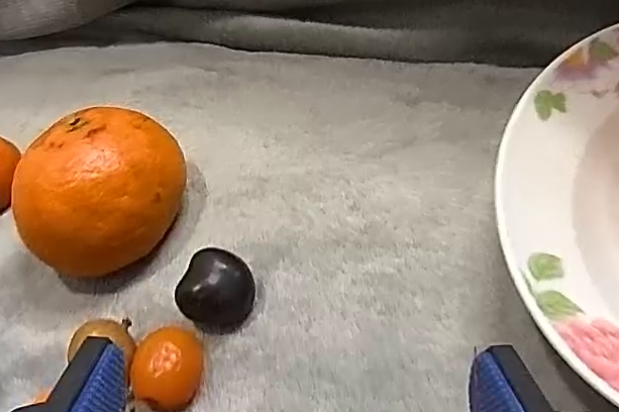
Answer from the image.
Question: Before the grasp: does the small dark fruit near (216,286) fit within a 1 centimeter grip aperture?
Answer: nope

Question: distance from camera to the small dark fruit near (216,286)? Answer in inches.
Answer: The small dark fruit near (216,286) sits about 8.2 inches away.

